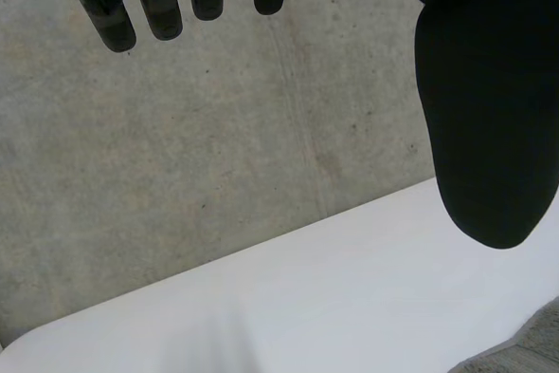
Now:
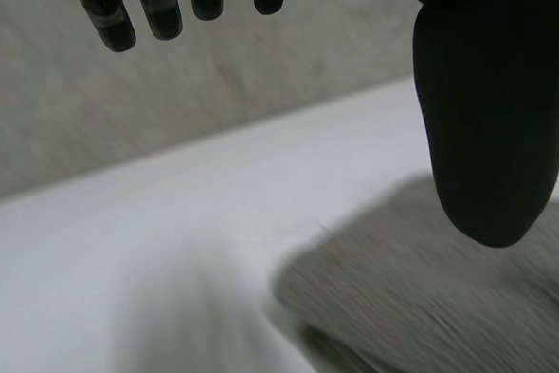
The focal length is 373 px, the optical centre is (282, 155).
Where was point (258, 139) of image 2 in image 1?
[362, 228]
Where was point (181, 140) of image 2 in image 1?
[286, 229]
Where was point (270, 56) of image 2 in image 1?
[366, 143]
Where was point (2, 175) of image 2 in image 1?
[134, 268]
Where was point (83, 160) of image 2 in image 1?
[201, 252]
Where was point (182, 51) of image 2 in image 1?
[286, 147]
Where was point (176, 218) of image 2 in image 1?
[300, 318]
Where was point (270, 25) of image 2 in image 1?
[365, 115]
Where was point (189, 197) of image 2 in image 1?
[308, 294]
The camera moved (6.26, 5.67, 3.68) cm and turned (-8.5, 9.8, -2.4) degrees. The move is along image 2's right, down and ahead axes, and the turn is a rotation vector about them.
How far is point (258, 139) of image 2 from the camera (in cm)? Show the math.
In image 1: (362, 228)
Lens distortion: small
With the camera's turn undone = (362, 228) rotated by (8.5, -9.8, 2.4) degrees = (294, 173)
Disparity in x = 294 - 258 = 36 px
Pixels from centre = 294 - 282 = 12 px
Depth = (focal length * move right - pixels from centre * move ahead) / disparity = (373 * 6.26 - 12 * 3.68) / 36 = (2334.98 - 44.16) / 36 = 2290.82 / 36 = 63.6 cm
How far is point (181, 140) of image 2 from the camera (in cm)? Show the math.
In image 1: (286, 229)
Lens distortion: small
With the camera's turn undone = (286, 229) rotated by (8.5, -9.8, 2.4) degrees = (220, 172)
Disparity in x = 220 - 181 = 39 px
Pixels from centre = 220 - 282 = -62 px
Depth = (focal length * move right - pixels from centre * move ahead) / disparity = (373 * 6.26 - (-62) * 3.68) / 39 = (2334.98 - (-228.16)) / 39 = 2563.14 / 39 = 65.7 cm
